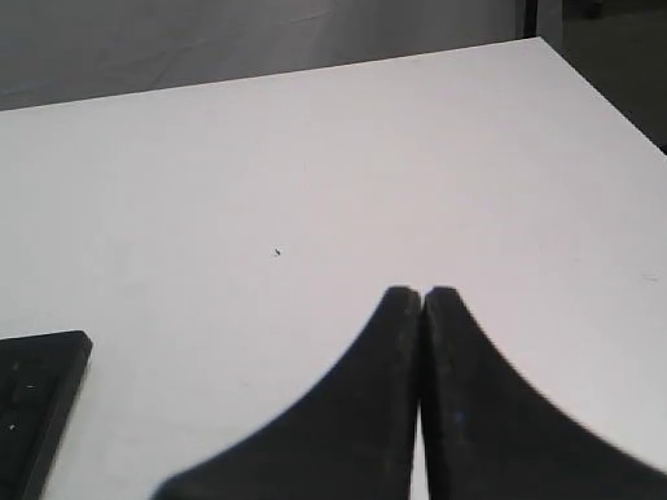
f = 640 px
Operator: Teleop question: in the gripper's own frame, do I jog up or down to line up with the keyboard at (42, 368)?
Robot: Shift down.
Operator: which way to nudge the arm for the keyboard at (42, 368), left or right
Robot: Hmm, left.
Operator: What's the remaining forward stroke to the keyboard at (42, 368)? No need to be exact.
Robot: About 18 cm, forward only.
